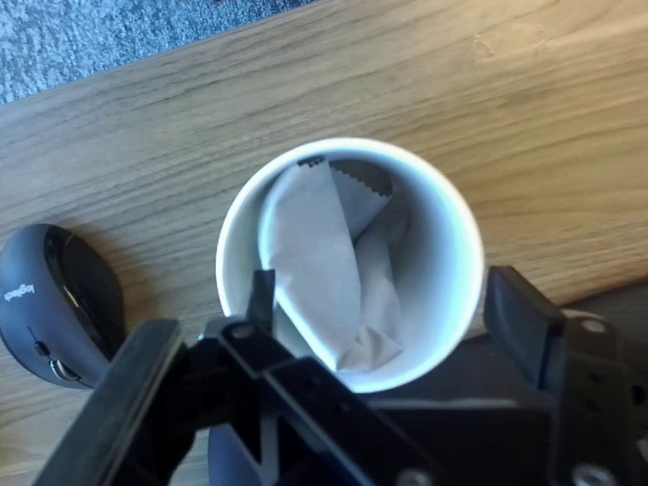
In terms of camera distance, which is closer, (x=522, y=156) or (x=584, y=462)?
(x=584, y=462)

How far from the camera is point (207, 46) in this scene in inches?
10.19

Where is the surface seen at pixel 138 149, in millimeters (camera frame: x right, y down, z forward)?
(-105, -53, 274)

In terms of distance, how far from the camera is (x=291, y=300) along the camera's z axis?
17.4 cm

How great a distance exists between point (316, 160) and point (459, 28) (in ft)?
0.424

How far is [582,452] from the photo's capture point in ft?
0.248

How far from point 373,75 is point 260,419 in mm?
201

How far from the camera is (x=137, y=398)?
0.093 meters

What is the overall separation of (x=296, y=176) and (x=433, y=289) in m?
0.073

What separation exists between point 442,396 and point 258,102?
7.39 inches

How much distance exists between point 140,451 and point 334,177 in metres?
0.141

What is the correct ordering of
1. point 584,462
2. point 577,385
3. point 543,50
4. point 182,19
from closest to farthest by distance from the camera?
point 584,462, point 577,385, point 543,50, point 182,19

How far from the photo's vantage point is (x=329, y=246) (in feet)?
0.614

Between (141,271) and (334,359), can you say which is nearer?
(334,359)

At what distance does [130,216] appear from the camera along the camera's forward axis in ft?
0.930

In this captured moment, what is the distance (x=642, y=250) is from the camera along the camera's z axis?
10.41 inches

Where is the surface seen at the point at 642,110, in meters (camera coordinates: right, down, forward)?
(0.154, -0.064, 0.250)

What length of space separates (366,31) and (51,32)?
3.195 feet

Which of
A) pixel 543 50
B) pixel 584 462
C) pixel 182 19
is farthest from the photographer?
pixel 182 19

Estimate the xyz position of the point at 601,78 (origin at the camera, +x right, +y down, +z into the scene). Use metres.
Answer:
(0.134, -0.080, 0.248)

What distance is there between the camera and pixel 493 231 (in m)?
0.269

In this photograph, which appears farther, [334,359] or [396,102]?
[396,102]

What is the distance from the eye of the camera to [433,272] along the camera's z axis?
0.204 m
